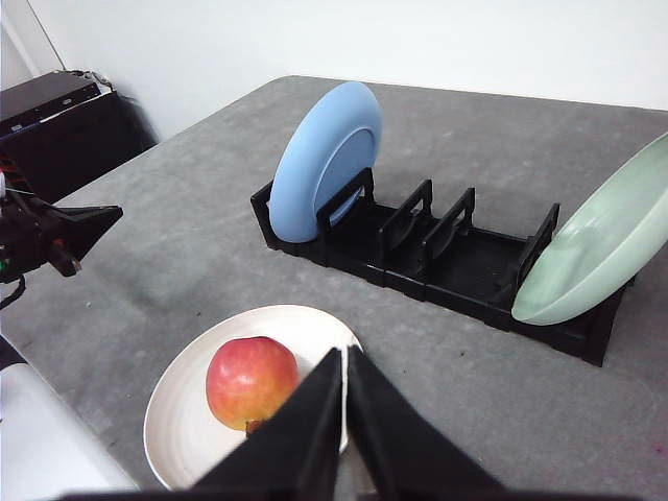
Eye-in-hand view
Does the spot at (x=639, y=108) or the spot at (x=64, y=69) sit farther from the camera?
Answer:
the spot at (x=64, y=69)
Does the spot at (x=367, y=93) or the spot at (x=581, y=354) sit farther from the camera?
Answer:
the spot at (x=367, y=93)
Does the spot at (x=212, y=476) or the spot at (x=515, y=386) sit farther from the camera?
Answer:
the spot at (x=515, y=386)
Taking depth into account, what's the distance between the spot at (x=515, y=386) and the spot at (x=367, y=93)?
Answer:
331 mm
